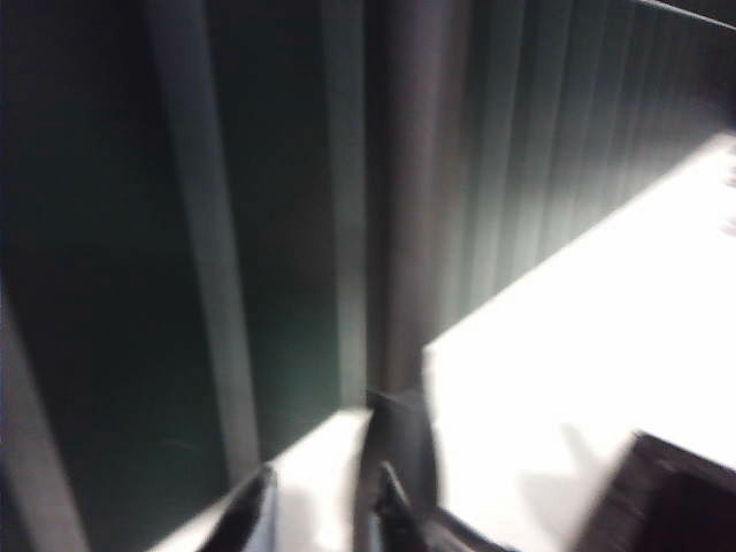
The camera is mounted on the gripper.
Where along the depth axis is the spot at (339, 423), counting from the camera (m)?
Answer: 0.318
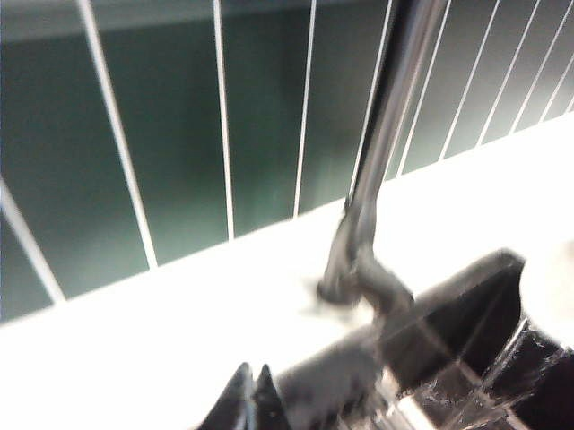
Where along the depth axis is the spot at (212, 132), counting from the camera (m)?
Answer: 0.328
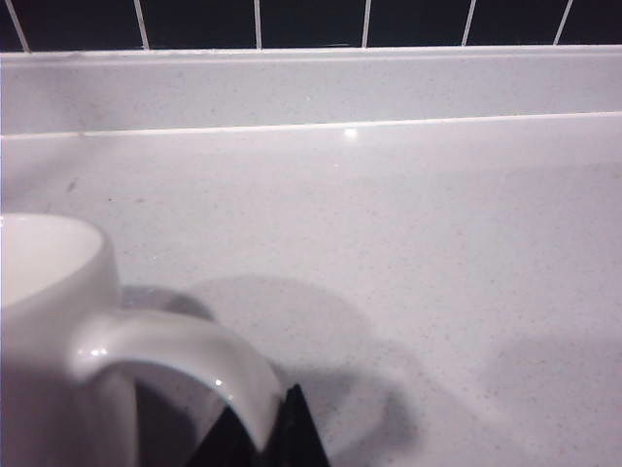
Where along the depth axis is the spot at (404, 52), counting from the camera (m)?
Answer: 0.329
